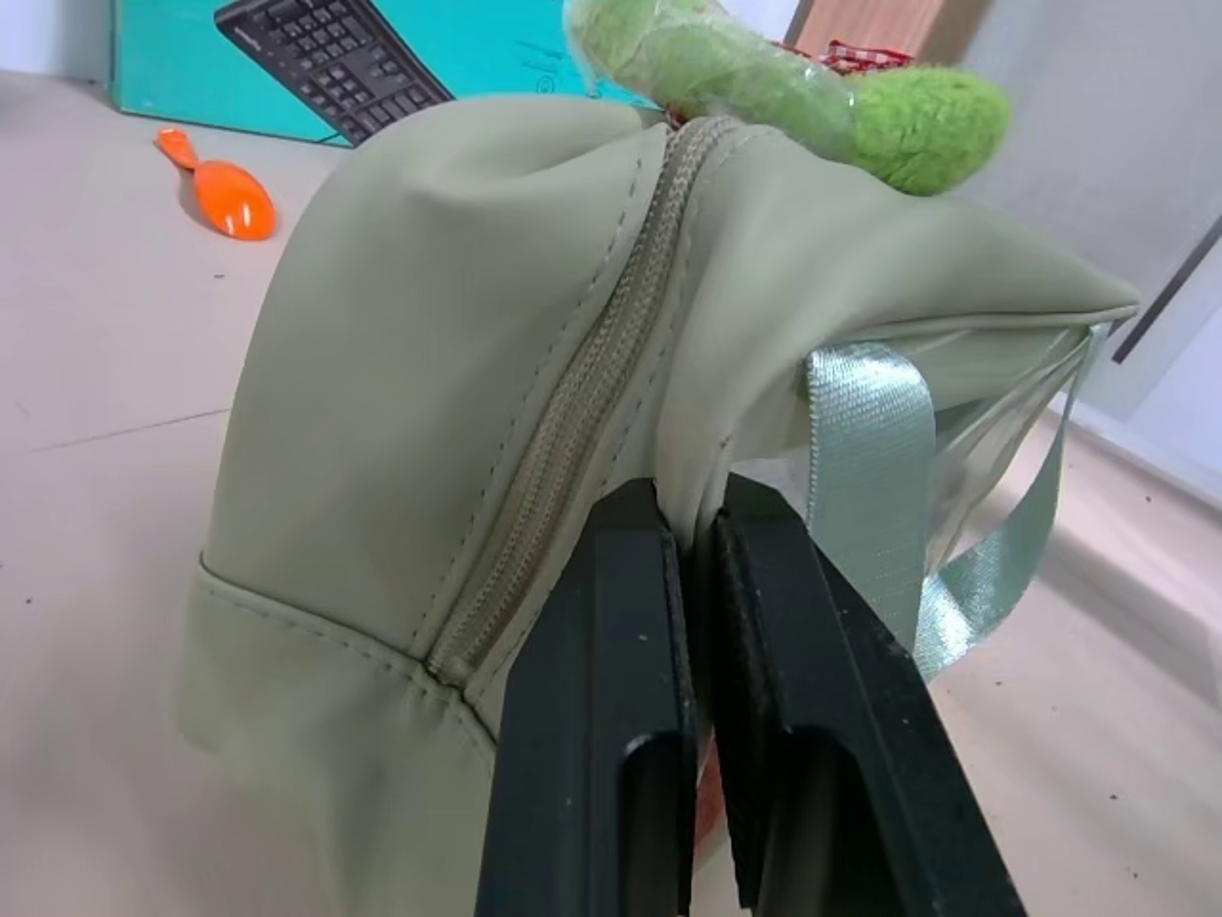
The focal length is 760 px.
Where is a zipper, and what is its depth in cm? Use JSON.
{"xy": [596, 377], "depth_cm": 10.5}
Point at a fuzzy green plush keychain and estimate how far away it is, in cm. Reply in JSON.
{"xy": [919, 125], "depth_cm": 13.6}
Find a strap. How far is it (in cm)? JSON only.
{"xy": [871, 405], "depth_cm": 10.0}
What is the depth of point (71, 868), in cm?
14.6
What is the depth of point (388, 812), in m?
0.124
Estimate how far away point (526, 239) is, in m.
0.102
